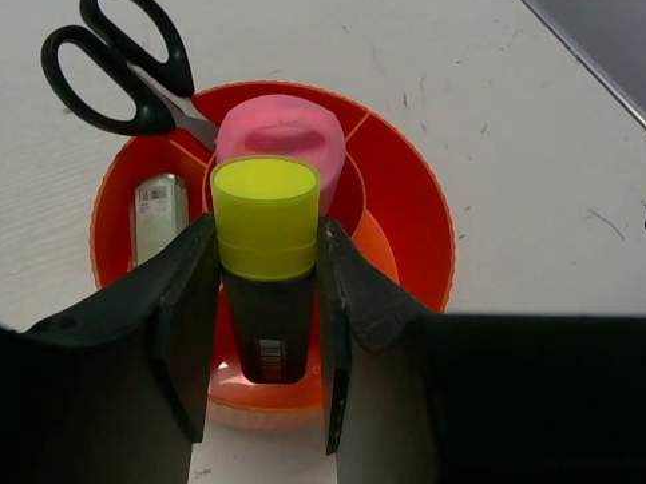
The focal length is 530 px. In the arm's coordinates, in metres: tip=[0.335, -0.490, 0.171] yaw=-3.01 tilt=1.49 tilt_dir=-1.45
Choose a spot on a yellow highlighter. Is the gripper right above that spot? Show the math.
Yellow highlighter: pixel (264, 195)
Where the gripper would land: (269, 227)
Error right in the picture: about -0.004 m
Error up in the picture: about -0.005 m (as if seen from straight overhead; perspective puts the point's pixel above the landing spot)
Picture right, in the arm's axes = (cos(yaw), sin(yaw)) = (cos(-3.01), sin(-3.01)) = (-0.991, -0.131)
Picture up, in the arm's axes = (-sin(yaw), cos(yaw)) = (0.131, -0.991)
Move = error right * picture right + error up * picture up = -0.004 * (-0.991, -0.131) + (-0.005) * (0.131, -0.991) = (0.003, 0.005) m
New position = tip + move = (0.335, -0.490) + (0.003, 0.005) = (0.338, -0.485) m
Length of the move = sqrt(0.003^2 + 0.005^2) = 0.006 m
Lined up (within 0.02 m)? 0.006 < 0.02, so yes
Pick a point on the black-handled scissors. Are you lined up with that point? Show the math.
Black-handled scissors: pixel (159, 88)
Where the gripper would land: (269, 227)
Error right in the picture: about -0.045 m
Error up in the picture: about 0.087 m
Picture right, in the arm's axes = (cos(yaw), sin(yaw)) = (cos(-3.01), sin(-3.01)) = (-0.991, -0.131)
Picture up, in the arm's axes = (-sin(yaw), cos(yaw)) = (0.131, -0.991)
Move = error right * picture right + error up * picture up = -0.045 * (-0.991, -0.131) + 0.087 * (0.131, -0.991) = (0.056, -0.080) m
New position = tip + move = (0.335, -0.490) + (0.056, -0.080) = (0.391, -0.570) m
Length of the move = sqrt(0.056^2 + (-0.080)^2) = 0.098 m
Lined up (within 0.02 m)? 0.098 >= 0.02, so no
